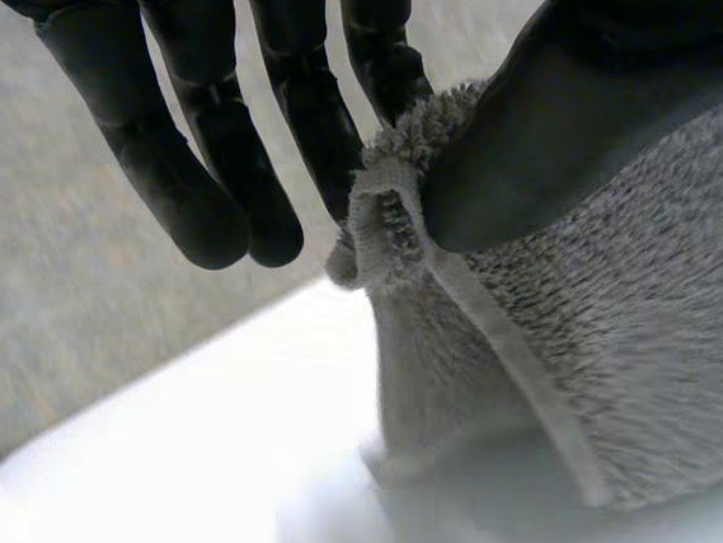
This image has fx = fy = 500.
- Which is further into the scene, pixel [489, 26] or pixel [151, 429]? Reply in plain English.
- Comparing pixel [489, 26] with pixel [151, 429], the object at greater depth is pixel [489, 26].
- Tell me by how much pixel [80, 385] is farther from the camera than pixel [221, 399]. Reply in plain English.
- Pixel [80, 385] is more remote from the camera than pixel [221, 399] by 11.2 centimetres.
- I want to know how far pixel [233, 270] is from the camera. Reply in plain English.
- Seen from the camera, pixel [233, 270] lies at a depth of 62.3 centimetres.
